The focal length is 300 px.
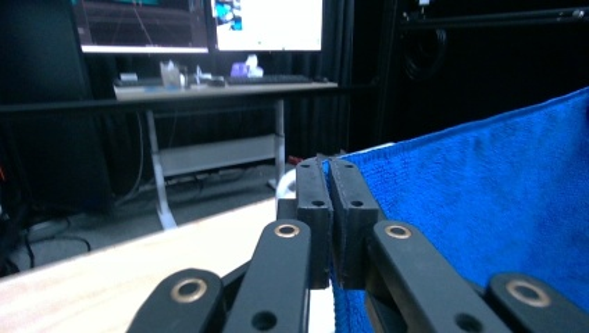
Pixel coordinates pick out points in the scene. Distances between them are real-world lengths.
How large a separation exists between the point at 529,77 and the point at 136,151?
1.968 m

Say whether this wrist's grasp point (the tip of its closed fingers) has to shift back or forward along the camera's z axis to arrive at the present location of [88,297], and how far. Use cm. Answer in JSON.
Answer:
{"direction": "forward", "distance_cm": 25.4}

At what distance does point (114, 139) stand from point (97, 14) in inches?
28.41

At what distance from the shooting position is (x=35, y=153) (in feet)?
4.725

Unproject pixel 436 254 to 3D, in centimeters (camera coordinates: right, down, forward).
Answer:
(2.9, 1.8, 6.2)

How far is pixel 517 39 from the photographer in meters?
1.110

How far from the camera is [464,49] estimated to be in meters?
1.288

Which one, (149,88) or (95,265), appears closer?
(95,265)

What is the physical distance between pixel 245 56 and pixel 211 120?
53.4cm

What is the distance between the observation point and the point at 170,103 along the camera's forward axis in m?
1.036

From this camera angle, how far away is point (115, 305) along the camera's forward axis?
14.10 inches

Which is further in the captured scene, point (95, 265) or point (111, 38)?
point (111, 38)

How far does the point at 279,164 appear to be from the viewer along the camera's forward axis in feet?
6.321

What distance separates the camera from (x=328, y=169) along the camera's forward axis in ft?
0.357

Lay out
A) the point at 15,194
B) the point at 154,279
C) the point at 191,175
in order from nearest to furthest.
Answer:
the point at 154,279 < the point at 15,194 < the point at 191,175

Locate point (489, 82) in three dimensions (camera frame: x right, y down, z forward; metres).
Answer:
(0.801, -0.347, 1.229)

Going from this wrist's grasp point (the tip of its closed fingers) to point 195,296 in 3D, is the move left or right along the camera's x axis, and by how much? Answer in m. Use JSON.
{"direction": "left", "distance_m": 0.028}

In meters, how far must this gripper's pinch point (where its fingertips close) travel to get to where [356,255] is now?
0.039

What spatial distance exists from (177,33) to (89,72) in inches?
23.13

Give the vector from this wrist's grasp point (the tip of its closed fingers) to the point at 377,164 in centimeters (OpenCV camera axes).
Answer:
(3.0, -0.9, 3.3)

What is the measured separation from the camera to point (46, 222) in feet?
5.274

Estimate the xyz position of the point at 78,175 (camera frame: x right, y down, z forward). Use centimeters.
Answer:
(-101.7, 4.1, 140.8)

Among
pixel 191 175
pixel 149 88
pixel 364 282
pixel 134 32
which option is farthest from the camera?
pixel 191 175

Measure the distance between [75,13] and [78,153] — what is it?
587 millimetres

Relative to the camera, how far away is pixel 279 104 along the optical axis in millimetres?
1863

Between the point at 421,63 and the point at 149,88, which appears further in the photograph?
the point at 421,63

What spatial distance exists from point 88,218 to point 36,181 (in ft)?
1.001
